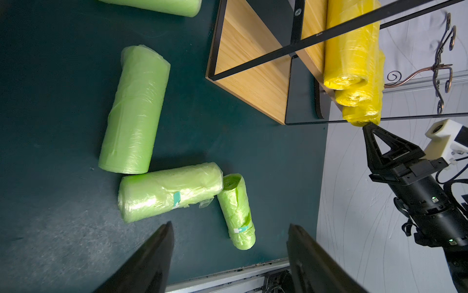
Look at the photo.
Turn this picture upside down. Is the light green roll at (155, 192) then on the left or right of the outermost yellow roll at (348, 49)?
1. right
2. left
1
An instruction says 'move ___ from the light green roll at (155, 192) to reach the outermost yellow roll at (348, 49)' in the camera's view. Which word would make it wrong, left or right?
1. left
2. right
1
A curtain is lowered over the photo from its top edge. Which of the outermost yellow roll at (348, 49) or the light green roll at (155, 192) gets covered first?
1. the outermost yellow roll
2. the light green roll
1
